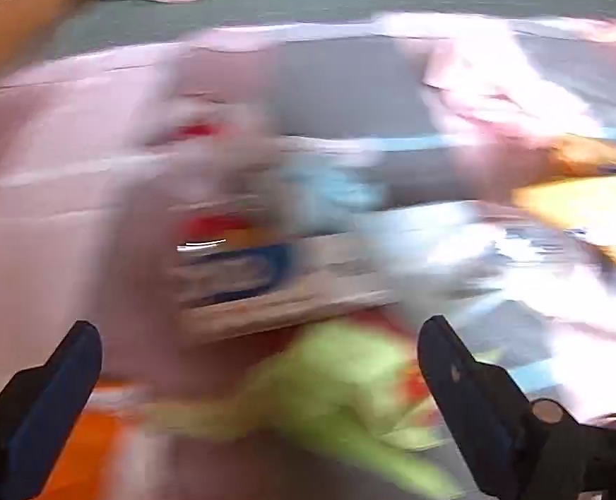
Q1. Guess how far the surface at [314, 216] is from the lens.
A1. The camera is 22.1 centimetres from the surface at [314, 216].

Q2. The surface at [494, 84] is how far from the camera?
A2. Around 30.1 centimetres.

Q3. What's the depth of the surface at [108, 311] in this frame?
A3. It's roughly 25.3 centimetres from the lens.

Q4. Tell me the distance from the viewpoint to the surface at [175, 119].
A4. About 26.7 centimetres from the camera.

Q5. please estimate depth for the surface at [433, 430]
A5. 19.3 centimetres, roughly.

